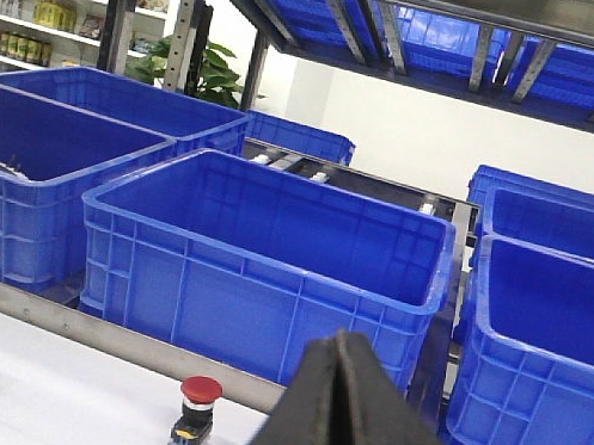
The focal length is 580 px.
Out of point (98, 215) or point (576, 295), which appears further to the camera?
point (576, 295)

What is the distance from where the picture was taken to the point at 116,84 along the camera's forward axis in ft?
4.270

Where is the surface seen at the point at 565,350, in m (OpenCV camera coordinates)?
(0.380, 0.181, 0.810)

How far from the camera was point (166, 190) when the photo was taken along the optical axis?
2.786 feet

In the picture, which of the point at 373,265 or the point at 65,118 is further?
the point at 65,118

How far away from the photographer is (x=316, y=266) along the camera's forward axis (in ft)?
2.966

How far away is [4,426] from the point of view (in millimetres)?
548

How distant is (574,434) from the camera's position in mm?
559

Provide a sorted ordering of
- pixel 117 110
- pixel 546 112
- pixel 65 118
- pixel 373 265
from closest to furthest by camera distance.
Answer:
pixel 373 265
pixel 65 118
pixel 117 110
pixel 546 112

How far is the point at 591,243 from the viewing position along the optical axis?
1.033m

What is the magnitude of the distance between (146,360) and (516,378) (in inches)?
16.36

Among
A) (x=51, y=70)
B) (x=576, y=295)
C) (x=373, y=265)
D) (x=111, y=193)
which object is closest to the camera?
(x=111, y=193)

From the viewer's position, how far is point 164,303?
0.685 m

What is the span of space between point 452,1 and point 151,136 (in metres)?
0.570

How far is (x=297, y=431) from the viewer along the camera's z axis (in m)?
0.081

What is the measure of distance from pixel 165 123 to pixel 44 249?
0.584m

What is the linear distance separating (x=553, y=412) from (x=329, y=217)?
42.0 cm

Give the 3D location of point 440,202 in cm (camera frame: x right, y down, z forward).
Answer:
(35.5, -5.0, 142.7)

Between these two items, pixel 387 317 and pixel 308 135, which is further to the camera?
pixel 308 135

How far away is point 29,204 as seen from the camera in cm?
70.9

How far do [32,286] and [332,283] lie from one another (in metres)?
0.389

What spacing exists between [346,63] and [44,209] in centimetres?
165.1

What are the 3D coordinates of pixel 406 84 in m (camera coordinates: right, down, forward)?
(0.409, -0.515, 2.156)
